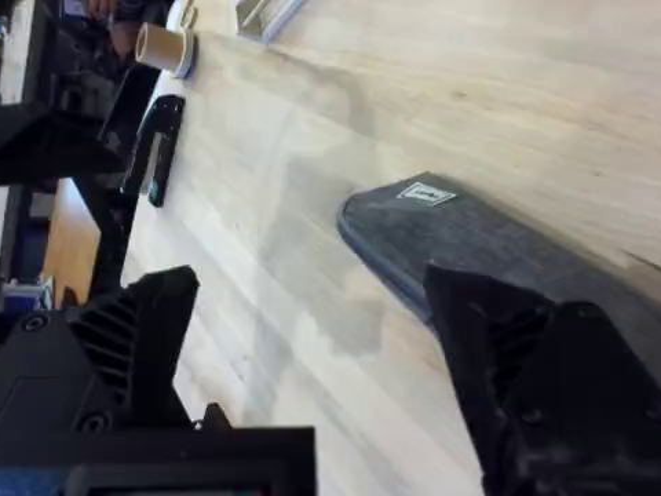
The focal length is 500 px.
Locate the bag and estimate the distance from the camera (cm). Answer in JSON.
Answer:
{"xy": [466, 241], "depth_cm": 29.2}

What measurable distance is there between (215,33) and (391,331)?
1.710 feet

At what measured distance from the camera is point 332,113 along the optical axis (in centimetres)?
49.2

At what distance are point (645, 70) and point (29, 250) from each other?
7.575ft

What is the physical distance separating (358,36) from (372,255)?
0.259 m

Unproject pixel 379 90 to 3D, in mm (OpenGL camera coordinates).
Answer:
(43, 139, -444)

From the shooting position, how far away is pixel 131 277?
925 mm

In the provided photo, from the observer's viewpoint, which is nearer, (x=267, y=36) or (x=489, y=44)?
(x=489, y=44)

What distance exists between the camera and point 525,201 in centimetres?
33.2

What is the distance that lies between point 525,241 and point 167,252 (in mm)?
625

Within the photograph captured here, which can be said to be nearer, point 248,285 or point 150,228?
point 248,285

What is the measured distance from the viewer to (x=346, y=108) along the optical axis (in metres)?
0.476

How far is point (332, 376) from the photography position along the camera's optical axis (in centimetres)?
47.0

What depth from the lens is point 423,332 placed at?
1.281 ft

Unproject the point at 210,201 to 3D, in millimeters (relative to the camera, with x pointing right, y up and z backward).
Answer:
(-168, 64, -692)

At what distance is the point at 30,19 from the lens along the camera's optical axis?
2.128 metres

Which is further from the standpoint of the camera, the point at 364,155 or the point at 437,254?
the point at 364,155

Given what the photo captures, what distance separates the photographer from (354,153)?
1.521 feet
